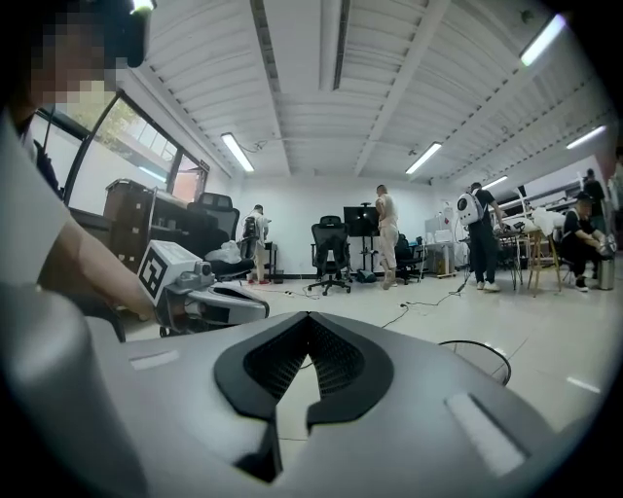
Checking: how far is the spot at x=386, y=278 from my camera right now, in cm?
Roughly 221.8 centimetres.

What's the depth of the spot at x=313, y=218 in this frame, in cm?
Roughly 368.6 centimetres.

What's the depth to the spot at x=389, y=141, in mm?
Roughly 2571 millimetres.

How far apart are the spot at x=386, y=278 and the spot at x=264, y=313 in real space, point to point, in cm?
Roughly 246.8 centimetres.

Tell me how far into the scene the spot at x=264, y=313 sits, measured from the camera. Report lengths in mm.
Roughly 174 millimetres.

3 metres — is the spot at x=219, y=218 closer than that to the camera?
Yes.

